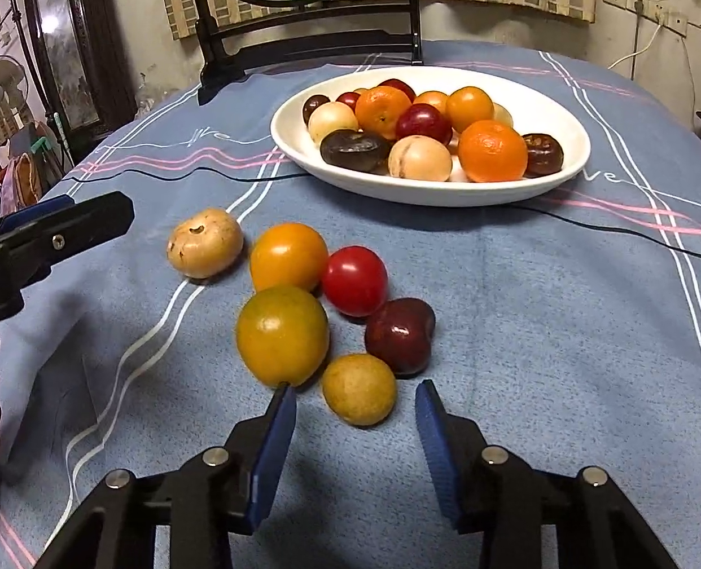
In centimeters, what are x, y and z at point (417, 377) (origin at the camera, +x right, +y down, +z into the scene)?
(2.7, 3.8, 13.6)

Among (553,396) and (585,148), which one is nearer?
(553,396)

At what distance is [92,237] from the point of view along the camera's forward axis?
105 millimetres

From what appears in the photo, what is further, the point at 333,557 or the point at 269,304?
the point at 269,304

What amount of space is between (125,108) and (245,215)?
156.1cm

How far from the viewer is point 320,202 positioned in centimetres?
22.7

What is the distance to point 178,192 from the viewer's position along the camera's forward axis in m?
0.264

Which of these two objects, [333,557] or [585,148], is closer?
[333,557]

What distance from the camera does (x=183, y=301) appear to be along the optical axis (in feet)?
0.598

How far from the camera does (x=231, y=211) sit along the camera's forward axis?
0.231 meters

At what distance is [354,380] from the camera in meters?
0.117

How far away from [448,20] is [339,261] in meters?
1.108

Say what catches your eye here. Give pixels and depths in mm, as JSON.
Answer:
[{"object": "blue-clothed worktop", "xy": [559, 329], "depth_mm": 138}, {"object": "small yellow fruit", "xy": [359, 388], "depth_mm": 115}]

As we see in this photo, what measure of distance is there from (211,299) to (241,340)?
0.208 feet

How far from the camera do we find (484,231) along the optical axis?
184mm

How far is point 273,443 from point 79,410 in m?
0.137

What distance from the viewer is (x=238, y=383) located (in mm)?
143

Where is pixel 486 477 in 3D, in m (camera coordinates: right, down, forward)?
(0.030, 0.043, 0.065)
